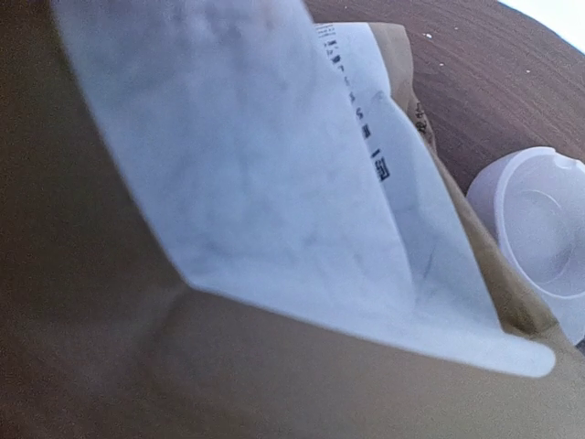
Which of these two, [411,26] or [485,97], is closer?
[485,97]

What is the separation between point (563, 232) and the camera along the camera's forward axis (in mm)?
224

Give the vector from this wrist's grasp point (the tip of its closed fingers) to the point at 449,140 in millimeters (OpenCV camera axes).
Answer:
(151, -132, 188)

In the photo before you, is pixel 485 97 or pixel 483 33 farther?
pixel 483 33

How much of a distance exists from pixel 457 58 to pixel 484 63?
1.45 inches

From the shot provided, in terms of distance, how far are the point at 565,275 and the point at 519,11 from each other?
1.329 feet

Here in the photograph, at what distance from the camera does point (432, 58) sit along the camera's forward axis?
0.32 metres

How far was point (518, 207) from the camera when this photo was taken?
0.24 m

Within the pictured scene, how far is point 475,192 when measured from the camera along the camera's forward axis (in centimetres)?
24.2

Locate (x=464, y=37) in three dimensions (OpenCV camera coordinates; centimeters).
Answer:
(22.0, -23.7, 31.9)

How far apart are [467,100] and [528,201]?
0.13m

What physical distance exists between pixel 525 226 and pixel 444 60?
21.3 centimetres

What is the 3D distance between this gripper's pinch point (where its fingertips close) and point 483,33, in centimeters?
45.4

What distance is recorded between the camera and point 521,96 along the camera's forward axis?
0.28 m

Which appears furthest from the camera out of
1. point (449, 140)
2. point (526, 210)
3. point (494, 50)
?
point (494, 50)

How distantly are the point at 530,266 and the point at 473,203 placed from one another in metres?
0.08

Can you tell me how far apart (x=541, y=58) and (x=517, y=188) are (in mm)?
230

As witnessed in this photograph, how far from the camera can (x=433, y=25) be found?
1.092 feet

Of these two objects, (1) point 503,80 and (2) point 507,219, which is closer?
(2) point 507,219

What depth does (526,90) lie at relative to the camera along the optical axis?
0.28 m

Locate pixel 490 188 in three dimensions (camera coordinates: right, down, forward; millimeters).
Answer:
(156, -23, 217)

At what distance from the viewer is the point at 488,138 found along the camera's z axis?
0.895 ft

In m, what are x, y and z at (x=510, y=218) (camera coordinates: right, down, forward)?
(0.198, 0.001, 0.242)

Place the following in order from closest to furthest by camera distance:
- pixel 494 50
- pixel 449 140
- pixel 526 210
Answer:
pixel 526 210, pixel 449 140, pixel 494 50

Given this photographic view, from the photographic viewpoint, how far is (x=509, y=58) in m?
0.30
